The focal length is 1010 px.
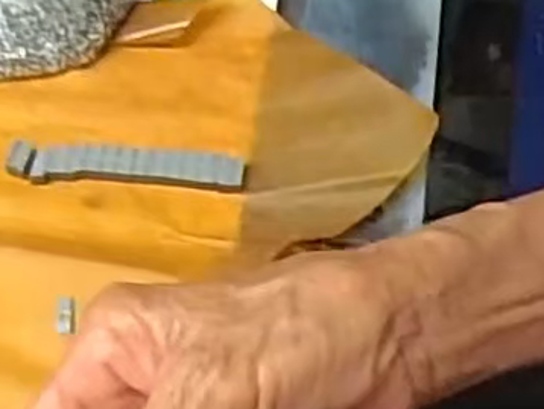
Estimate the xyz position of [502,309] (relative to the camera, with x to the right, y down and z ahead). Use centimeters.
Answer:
(6.0, 2.8, 27.3)

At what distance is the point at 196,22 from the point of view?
0.40m

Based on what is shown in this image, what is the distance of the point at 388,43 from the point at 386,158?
0.07m

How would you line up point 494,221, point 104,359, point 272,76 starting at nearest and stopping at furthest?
point 104,359 → point 494,221 → point 272,76

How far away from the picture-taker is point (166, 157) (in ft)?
1.16

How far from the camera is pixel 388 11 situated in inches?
15.83

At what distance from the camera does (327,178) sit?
347mm

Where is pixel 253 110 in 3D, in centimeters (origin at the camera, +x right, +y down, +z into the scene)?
(-0.7, -3.5, 37.8)

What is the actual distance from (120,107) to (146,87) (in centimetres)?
1.3

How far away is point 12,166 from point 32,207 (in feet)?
0.07

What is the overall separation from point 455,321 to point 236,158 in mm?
121

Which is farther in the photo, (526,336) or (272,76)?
(272,76)

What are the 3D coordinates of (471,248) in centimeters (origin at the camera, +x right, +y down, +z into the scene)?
(5.1, 1.1, 26.4)

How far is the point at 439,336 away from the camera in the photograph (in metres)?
0.26

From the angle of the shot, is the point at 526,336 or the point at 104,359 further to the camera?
the point at 526,336

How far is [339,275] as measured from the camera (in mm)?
246

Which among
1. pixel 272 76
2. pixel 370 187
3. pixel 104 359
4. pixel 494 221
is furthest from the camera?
pixel 272 76

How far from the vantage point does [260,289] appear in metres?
0.24

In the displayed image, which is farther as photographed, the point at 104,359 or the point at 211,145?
the point at 211,145

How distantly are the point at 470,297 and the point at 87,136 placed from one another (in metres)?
0.17

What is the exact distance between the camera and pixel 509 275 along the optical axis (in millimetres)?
272

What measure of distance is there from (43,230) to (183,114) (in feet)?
0.23

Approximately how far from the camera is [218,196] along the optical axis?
350 millimetres
